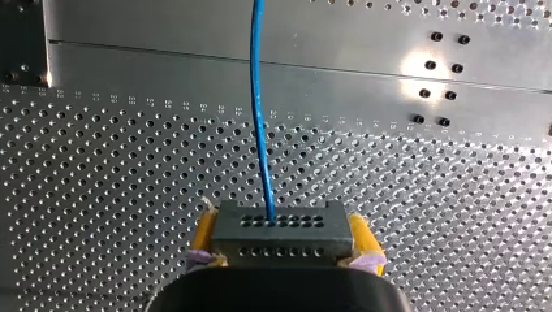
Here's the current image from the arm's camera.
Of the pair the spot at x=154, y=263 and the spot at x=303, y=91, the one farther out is the spot at x=154, y=263.
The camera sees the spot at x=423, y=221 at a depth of 49.2 cm.
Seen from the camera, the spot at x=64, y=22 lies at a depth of 41.7 cm.
